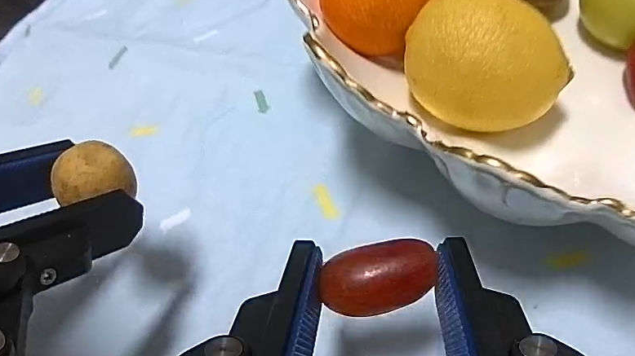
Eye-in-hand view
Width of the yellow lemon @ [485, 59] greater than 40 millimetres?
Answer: Yes.
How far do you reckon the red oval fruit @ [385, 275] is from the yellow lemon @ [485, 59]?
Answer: 3.4 inches.
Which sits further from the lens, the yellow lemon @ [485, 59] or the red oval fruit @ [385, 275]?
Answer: The yellow lemon.
